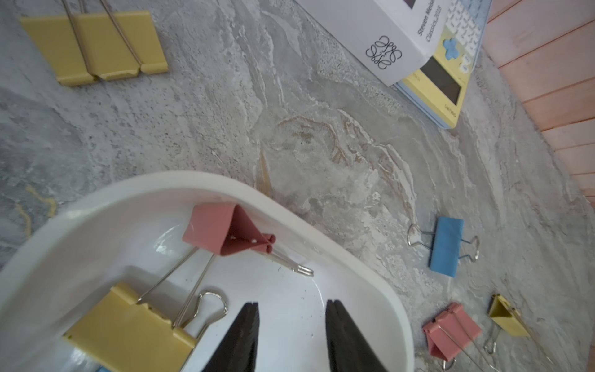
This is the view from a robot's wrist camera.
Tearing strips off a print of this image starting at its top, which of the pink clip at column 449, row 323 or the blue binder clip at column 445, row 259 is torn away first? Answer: the blue binder clip
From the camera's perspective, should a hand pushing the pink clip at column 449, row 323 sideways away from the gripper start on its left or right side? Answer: left
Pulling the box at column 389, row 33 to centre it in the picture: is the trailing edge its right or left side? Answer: right
